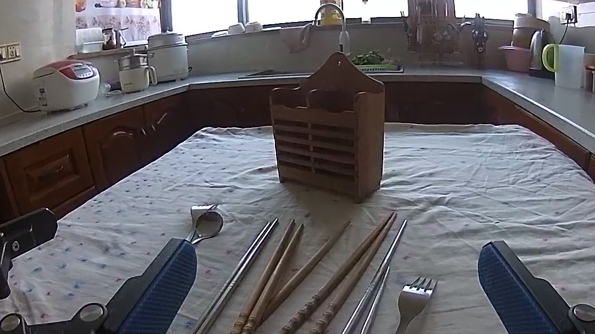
If the sink tap tows the rice cooker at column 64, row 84 behind it, which way is the pair heading in the image, left or right? Format: JSON

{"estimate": "right"}

Going sideways from the left border of the picture to the rice cooker, would the path cross the sink tap's horizontal position? Format: JSON

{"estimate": "no"}

